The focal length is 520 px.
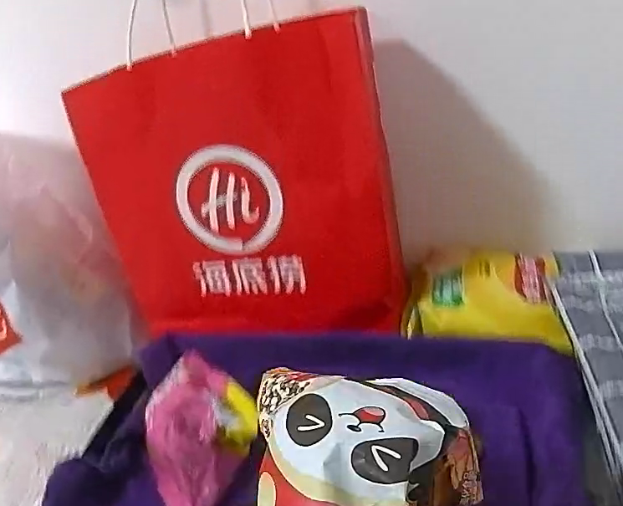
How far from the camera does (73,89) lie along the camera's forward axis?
347 mm

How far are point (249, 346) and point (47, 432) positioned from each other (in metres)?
0.211

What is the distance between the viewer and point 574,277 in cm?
38.1

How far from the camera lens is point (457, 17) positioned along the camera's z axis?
37.9 cm

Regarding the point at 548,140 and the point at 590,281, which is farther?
the point at 548,140

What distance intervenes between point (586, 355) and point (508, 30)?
0.866ft

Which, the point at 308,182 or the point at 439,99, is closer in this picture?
the point at 308,182

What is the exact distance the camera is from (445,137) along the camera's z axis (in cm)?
43.2

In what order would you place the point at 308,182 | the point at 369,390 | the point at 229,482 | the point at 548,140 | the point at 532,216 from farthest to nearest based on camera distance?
the point at 532,216
the point at 548,140
the point at 308,182
the point at 229,482
the point at 369,390

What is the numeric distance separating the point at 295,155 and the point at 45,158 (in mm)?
287

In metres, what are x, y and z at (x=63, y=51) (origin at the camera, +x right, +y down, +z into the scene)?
(-0.239, -0.211, 0.438)

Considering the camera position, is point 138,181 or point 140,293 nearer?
point 138,181

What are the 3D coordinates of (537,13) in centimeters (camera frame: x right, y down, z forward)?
(17.2, -20.8, 36.3)

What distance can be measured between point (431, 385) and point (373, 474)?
0.952 ft

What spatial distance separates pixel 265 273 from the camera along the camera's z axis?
1.307ft

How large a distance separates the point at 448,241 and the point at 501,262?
2.33 inches

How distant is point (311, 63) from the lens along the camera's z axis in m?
0.307

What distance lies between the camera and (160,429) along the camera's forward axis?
31.2 cm

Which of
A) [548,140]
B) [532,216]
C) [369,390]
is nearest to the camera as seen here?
[369,390]

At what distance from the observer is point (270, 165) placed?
0.353 metres

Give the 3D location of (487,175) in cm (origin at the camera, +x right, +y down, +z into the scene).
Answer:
(15.3, -7.5, 43.9)

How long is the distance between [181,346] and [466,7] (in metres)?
0.374

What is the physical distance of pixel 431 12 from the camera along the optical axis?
382 mm
